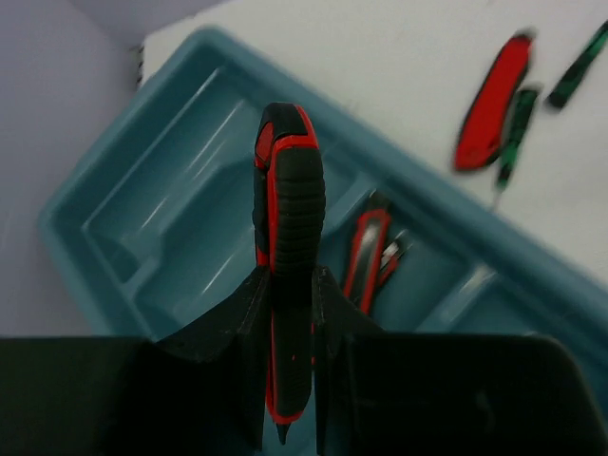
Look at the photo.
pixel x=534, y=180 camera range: 32.5 cm
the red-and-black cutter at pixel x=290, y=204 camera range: 11.4 cm
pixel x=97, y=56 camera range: 53.1 cm
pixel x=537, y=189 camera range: 32.2 cm
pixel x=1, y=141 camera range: 38.5 cm
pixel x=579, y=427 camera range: 2.9 cm
